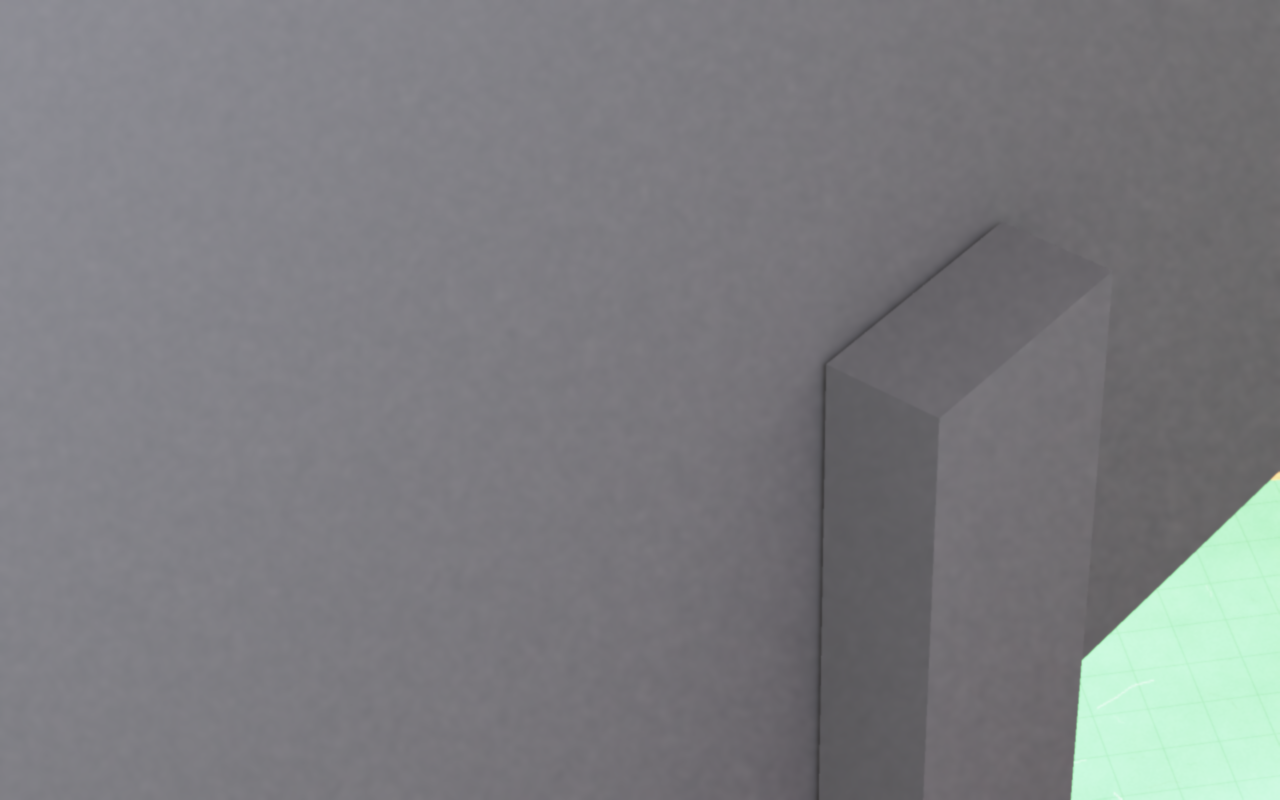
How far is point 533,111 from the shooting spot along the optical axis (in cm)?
54.6

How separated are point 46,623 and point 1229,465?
0.388 m

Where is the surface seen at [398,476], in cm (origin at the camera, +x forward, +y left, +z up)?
(55.6, 3.7, -1.2)

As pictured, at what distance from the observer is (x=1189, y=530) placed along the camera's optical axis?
819 millimetres

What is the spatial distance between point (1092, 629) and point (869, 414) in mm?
168

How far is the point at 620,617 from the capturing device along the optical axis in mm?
628

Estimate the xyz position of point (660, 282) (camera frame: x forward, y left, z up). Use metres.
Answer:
(0.595, -0.003, 0.019)

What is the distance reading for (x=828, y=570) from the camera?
678mm

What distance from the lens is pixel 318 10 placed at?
19.50 inches

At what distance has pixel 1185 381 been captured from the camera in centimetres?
78.3

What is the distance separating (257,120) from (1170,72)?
0.898 feet

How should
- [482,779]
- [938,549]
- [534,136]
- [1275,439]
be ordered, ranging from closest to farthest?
[534,136], [482,779], [938,549], [1275,439]

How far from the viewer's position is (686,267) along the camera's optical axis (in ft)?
1.966

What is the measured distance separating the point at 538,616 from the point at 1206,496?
25.9cm

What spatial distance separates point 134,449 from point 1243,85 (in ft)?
1.054

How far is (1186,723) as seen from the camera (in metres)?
0.974

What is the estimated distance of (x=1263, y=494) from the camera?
1047 millimetres

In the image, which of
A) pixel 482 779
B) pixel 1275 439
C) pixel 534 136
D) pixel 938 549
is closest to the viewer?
pixel 534 136

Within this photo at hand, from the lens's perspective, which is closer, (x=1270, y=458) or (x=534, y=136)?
(x=534, y=136)

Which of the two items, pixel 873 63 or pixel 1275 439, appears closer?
pixel 873 63

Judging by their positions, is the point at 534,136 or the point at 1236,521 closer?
the point at 534,136

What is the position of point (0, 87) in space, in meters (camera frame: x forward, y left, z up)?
(0.451, 0.080, 0.039)

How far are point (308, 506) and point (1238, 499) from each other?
350 millimetres
